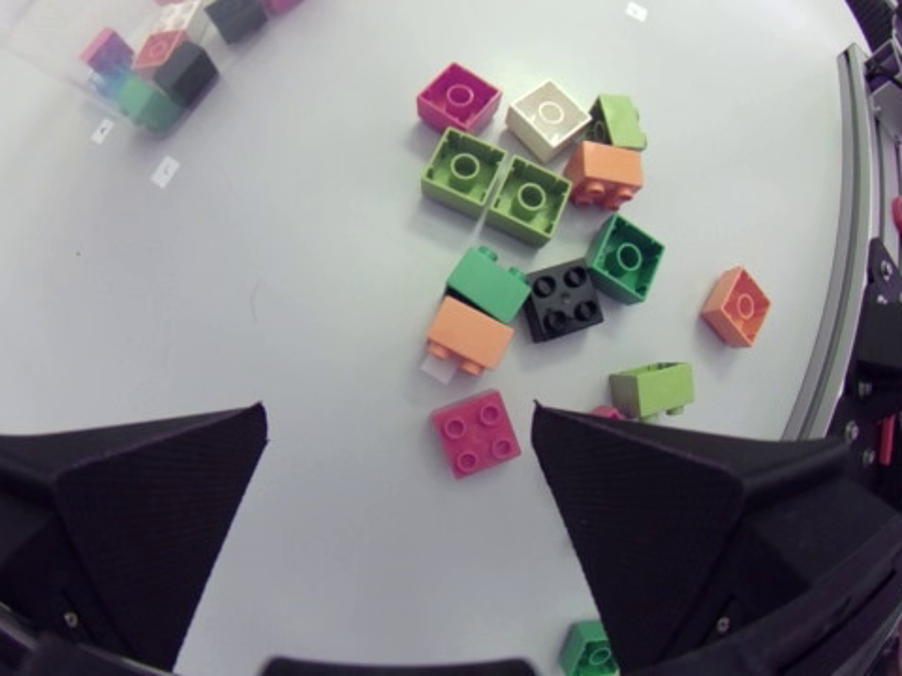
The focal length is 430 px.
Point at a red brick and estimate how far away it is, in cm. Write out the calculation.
Pixel: (476, 436)
Endpoints: (442, 446), (509, 421)
Size in the image = sqrt((509 - 442)**2 + (446 - 421)**2) = 72 px
Real size ~ 3.1 cm
Distance = focal length * real size / size in the image = 430 * 3.1 / 72 = 18.5 cm
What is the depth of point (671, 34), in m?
0.214
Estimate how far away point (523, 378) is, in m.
0.197
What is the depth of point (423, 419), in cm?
19.9
